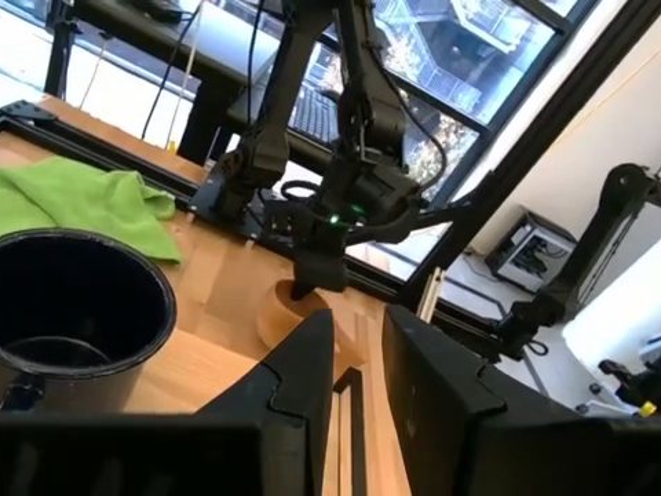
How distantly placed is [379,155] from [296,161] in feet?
2.072

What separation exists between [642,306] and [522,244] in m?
0.899

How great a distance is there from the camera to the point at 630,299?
3.255 m

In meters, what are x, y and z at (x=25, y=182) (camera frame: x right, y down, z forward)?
(-0.397, -0.085, 0.561)

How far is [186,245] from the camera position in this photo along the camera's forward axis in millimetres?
671

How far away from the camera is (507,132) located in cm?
376.2

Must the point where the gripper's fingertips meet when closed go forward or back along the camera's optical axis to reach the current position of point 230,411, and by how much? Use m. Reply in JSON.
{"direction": "back", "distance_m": 0.051}

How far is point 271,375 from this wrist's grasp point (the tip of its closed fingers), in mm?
43

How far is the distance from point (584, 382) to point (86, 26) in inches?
138.60

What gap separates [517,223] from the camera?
3705mm

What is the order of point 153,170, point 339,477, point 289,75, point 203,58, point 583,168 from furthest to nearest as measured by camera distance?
1. point 583,168
2. point 203,58
3. point 153,170
4. point 289,75
5. point 339,477

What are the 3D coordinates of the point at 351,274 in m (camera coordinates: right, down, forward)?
(0.038, 0.050, 0.827)

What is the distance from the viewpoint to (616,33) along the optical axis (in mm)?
606

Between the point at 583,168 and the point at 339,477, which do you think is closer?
the point at 339,477

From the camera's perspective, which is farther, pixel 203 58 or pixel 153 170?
pixel 203 58

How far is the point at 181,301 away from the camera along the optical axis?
57.8 cm

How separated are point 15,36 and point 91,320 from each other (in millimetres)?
3465

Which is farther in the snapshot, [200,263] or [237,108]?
[237,108]

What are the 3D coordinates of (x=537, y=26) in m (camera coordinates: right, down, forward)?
(1.600, -1.711, 3.504)

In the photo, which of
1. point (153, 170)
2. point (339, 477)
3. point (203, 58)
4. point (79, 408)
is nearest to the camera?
point (79, 408)

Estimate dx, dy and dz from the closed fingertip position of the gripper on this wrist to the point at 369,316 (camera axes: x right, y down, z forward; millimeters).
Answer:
(59, 95, 648)

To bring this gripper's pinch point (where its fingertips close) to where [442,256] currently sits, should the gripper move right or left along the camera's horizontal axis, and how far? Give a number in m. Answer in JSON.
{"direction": "right", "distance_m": 0.193}

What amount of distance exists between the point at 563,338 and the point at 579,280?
10.366ft

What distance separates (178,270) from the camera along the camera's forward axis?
62.1 cm

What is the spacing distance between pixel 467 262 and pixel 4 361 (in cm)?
383.7

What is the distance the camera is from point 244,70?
1.046 m

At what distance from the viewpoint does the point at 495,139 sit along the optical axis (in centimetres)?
382.2
